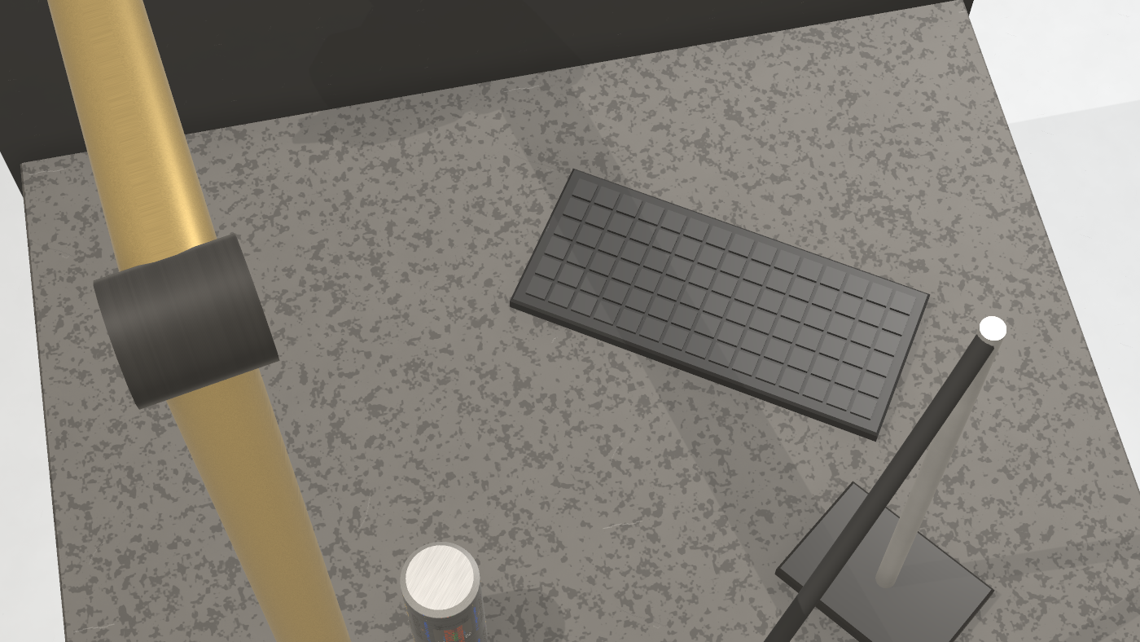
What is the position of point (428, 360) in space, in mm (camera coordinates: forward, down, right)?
(1519, 31, -109)

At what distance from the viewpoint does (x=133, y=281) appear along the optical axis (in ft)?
2.43

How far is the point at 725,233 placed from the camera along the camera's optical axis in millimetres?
1549

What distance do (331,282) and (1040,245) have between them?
56.4 cm

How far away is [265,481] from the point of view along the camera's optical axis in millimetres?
872

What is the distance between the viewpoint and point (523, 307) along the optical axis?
5.015 ft

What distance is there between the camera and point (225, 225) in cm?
157.3

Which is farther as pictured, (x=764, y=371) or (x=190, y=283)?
(x=764, y=371)

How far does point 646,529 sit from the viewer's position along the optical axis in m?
1.46

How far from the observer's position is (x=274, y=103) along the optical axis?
5.240ft

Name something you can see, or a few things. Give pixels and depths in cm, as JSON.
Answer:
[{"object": "keyboard", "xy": [722, 303], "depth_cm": 152.1}]

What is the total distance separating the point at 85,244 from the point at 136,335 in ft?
2.85

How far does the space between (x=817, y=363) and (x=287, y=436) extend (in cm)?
40.8

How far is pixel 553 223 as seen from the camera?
1.56m

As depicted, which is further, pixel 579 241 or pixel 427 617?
pixel 579 241

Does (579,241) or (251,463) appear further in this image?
(579,241)

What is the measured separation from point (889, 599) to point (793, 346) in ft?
0.69

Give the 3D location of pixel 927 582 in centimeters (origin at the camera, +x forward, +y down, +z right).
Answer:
(142.2, 18.9, 25.9)
